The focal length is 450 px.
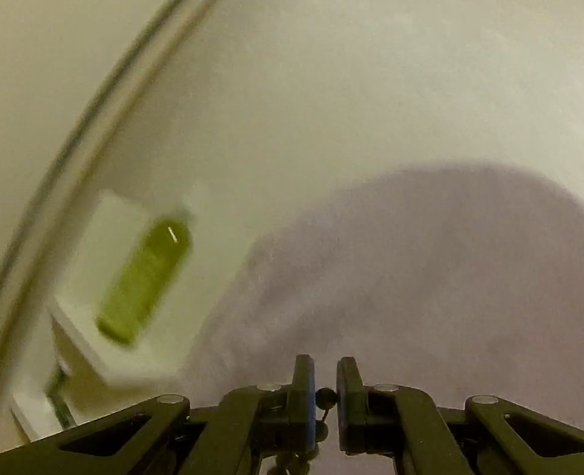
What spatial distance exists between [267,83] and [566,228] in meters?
0.37

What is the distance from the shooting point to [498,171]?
38.0 cm

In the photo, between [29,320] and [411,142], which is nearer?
[411,142]

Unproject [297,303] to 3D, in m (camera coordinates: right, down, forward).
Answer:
(0.005, 0.059, 0.403)

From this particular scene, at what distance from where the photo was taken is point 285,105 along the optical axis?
0.50 m

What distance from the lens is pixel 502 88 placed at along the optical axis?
404 mm

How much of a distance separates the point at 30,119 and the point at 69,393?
33.0 cm

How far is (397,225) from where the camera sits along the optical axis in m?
0.40

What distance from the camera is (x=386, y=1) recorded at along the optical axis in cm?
49.6

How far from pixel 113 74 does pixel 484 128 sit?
1.552 feet

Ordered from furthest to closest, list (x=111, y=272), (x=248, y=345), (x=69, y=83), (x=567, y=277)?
(x=69, y=83)
(x=111, y=272)
(x=248, y=345)
(x=567, y=277)

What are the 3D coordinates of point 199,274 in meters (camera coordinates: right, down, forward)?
(-0.096, 0.038, 0.465)

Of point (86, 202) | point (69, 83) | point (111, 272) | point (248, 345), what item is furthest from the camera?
point (86, 202)

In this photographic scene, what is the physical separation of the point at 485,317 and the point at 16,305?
1.915ft

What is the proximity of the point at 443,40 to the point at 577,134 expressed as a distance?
18.2 cm

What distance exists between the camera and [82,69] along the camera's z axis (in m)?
0.52

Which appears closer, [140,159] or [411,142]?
[411,142]

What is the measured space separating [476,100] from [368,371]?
28.1 cm

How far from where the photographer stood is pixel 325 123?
470mm

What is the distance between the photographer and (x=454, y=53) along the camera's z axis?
0.44 meters

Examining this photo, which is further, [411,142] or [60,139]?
[60,139]

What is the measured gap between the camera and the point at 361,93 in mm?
465

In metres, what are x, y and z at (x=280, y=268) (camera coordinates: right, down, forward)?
(-0.010, 0.029, 0.422)
